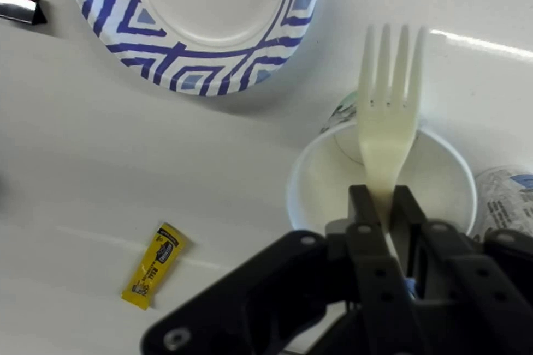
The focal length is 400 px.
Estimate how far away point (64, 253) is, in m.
0.386
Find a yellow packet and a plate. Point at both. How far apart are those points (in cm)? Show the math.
Yellow packet: pixel (153, 267), depth ≈ 36.7 cm
Plate: pixel (197, 74), depth ≈ 25.6 cm
Difference in the image plane ≈ 16.9 cm
Depth difference = 36.7 - 25.6 = 11.1 cm
Straight-line distance = √(difference in the image plane² + depth difference²) = √(16.9² + 11.1²) = 20.2 cm
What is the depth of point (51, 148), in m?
0.334
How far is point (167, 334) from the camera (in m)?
0.084
